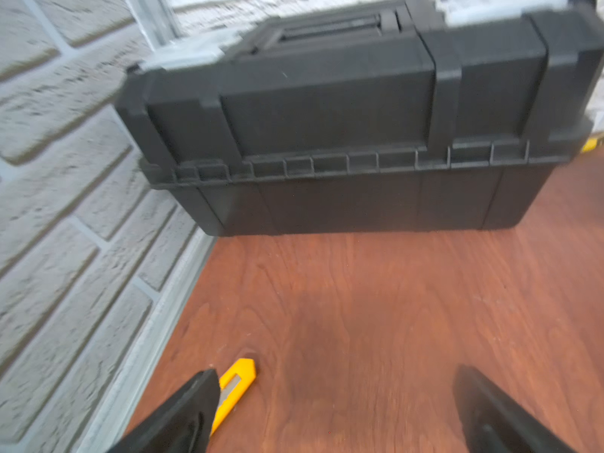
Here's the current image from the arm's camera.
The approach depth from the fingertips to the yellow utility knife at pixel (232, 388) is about 80 mm.
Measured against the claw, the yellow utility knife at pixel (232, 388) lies left.
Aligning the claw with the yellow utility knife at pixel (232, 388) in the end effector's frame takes 93 mm left and 128 mm down.
